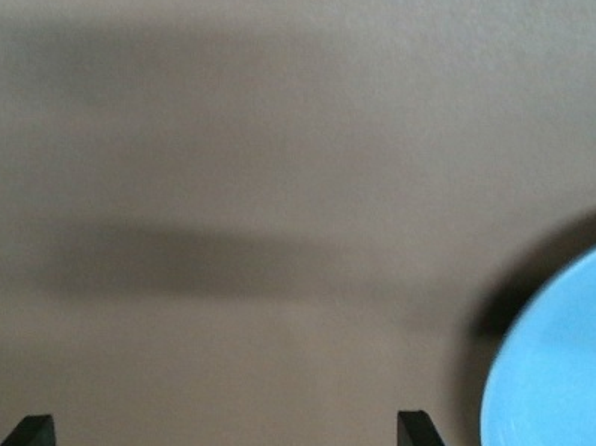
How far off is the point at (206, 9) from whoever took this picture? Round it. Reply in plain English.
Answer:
The camera sees the point at (206, 9) at a depth of 9 inches.
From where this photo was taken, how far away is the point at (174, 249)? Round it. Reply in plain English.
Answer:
Measured from the camera, the point at (174, 249) is 11 inches away.
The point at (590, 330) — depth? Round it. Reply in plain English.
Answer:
The depth of the point at (590, 330) is 11 inches.
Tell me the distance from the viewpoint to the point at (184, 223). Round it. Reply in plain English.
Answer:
The camera is separated from the point at (184, 223) by 10 inches.
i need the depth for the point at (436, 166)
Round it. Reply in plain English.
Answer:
Looking through the camera, the point at (436, 166) is about 10 inches away.
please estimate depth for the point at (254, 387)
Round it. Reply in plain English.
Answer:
The range from the camera to the point at (254, 387) is 12 inches.
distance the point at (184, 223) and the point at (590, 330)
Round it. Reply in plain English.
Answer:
Taking depth into account, the point at (184, 223) and the point at (590, 330) are 8 inches apart.
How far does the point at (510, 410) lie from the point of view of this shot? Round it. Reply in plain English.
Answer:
From the viewpoint of this photo, the point at (510, 410) is 11 inches away.
